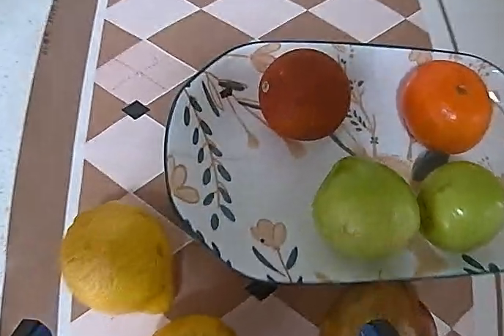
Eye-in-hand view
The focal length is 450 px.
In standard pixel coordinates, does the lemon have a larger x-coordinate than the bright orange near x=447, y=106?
no
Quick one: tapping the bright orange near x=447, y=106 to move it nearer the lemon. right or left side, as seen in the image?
right
